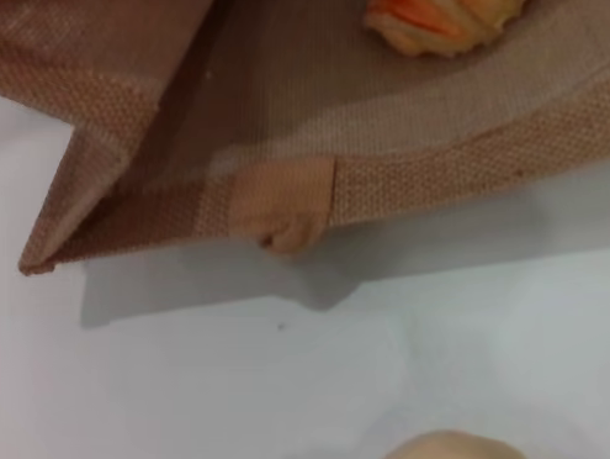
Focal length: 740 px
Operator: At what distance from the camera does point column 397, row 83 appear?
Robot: Approx. 308 mm
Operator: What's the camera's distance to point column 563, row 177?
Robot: Approx. 282 mm
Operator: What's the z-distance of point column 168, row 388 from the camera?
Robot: Approx. 288 mm
